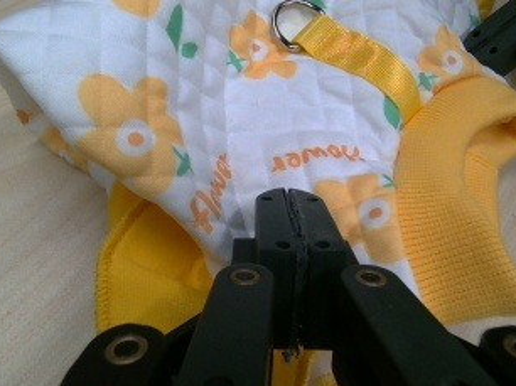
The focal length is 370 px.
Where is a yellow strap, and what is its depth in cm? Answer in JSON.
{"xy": [339, 46], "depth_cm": 13.8}
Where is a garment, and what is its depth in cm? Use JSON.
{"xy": [201, 118], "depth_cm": 10.8}
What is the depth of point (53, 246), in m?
0.11
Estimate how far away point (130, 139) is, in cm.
8.6
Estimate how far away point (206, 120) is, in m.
0.11
